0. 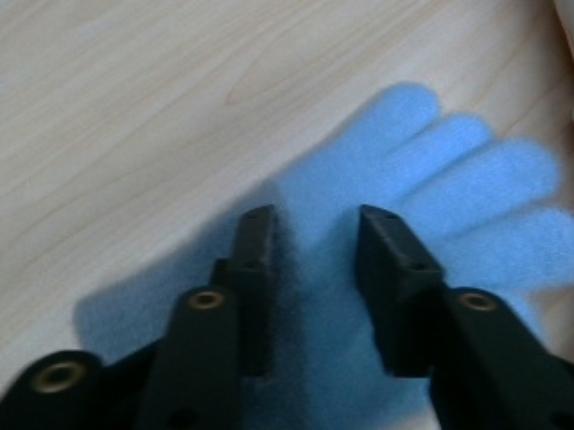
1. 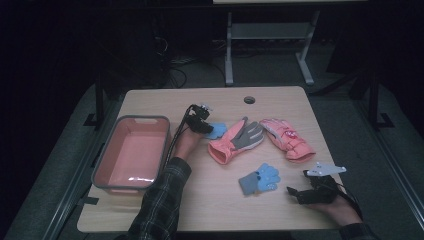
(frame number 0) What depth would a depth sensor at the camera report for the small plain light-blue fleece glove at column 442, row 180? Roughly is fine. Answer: 12 cm
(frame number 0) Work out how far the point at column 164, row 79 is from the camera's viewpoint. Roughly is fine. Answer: 14 cm
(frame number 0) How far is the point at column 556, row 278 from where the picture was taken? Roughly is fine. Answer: 11 cm
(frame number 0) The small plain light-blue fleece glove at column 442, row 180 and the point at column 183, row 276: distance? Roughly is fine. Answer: 9 cm
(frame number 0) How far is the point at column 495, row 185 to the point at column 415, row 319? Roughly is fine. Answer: 7 cm
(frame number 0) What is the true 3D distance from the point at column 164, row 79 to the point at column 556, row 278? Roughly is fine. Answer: 14 cm
